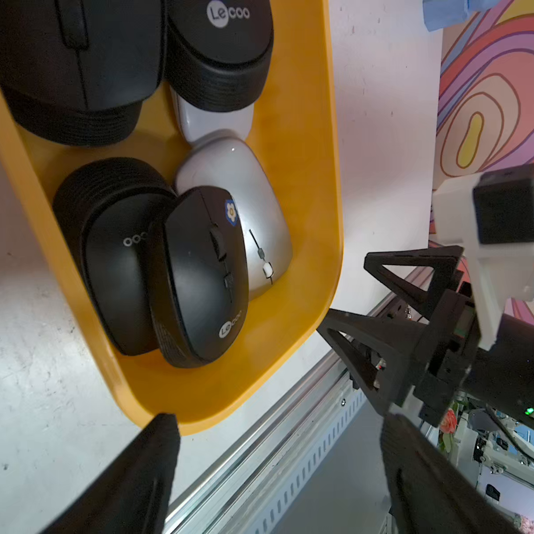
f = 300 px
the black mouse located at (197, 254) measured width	0.05 m
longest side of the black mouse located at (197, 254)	0.08 m
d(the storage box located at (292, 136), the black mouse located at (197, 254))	0.11 m
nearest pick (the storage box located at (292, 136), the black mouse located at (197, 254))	the black mouse
